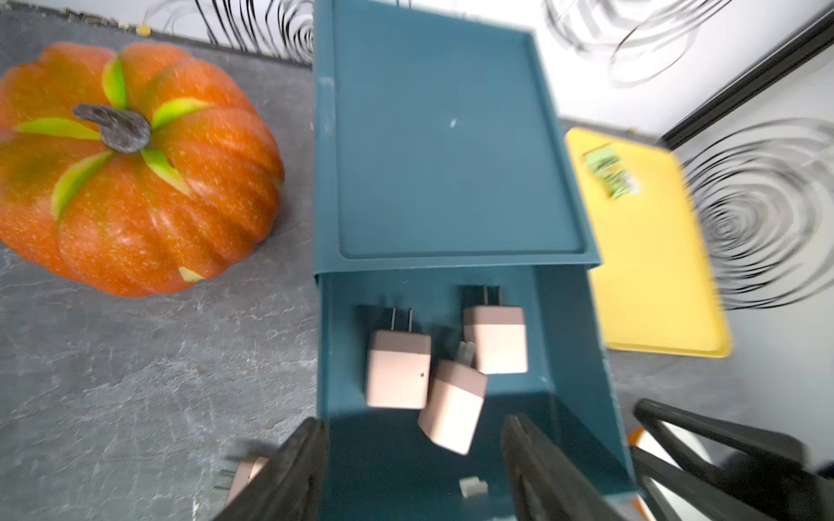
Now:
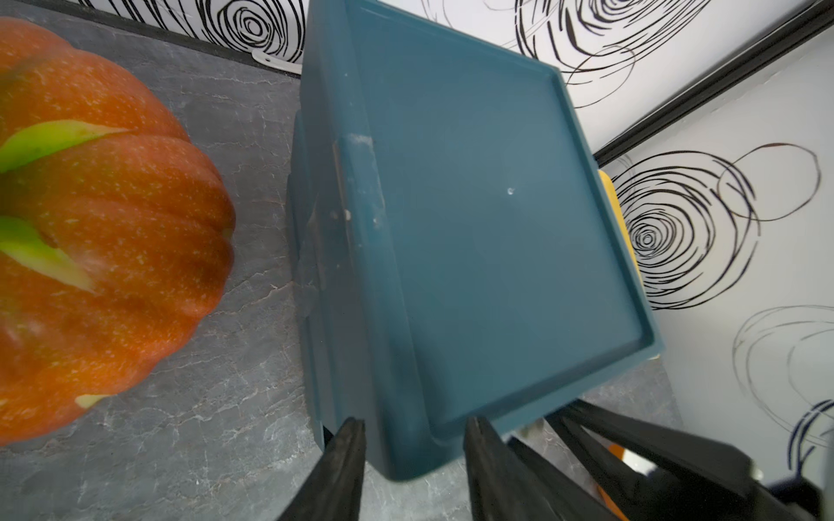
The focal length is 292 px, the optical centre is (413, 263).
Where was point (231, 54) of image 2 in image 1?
[301, 65]
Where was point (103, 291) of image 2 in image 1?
[195, 197]
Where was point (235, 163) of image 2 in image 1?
[295, 142]
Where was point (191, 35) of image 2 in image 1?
[276, 55]
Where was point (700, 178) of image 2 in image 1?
[800, 150]
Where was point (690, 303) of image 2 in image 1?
[779, 302]
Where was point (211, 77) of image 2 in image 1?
[286, 82]
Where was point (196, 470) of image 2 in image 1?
[247, 351]
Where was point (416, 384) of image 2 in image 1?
[335, 220]
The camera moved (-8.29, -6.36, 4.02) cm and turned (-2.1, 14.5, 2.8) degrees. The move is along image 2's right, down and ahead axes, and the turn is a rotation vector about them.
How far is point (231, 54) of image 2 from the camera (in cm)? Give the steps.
Match in image 1: (301, 65)
Lens distortion: small, but non-square pixels can throw off triangulation
Estimated depth ≈ 36.8 cm
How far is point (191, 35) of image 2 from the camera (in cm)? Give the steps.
Match in image 1: (276, 55)
Lens distortion: small, but non-square pixels can throw off triangulation
Estimated depth ≈ 35.9 cm
